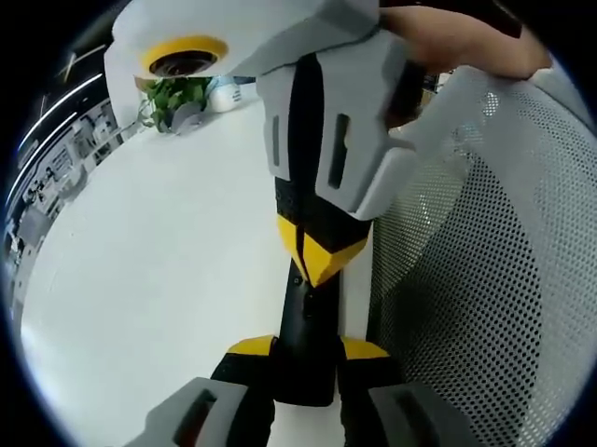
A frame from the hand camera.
Depth-wise, the spot at pixel column 208, row 226 exceeds the spot at pixel column 214, row 319 by 6 cm.
Relative to the camera, the spot at pixel column 166, row 222 sits at a depth of 20 cm.
The z-distance from the camera to the spot at pixel column 249, row 242 is 18 cm.
